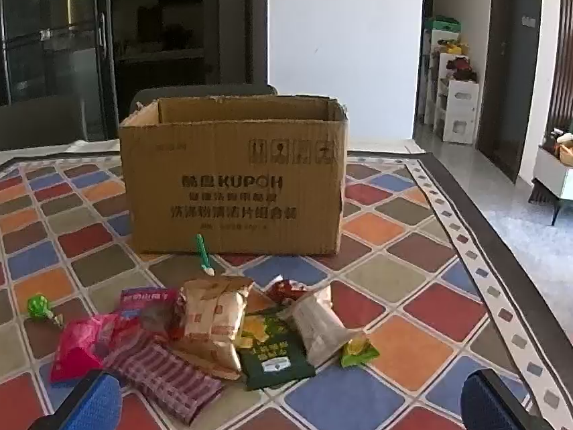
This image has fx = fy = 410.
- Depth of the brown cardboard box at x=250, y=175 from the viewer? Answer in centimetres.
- roughly 40.2 cm
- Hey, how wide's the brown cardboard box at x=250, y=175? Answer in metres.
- roughly 0.226 m
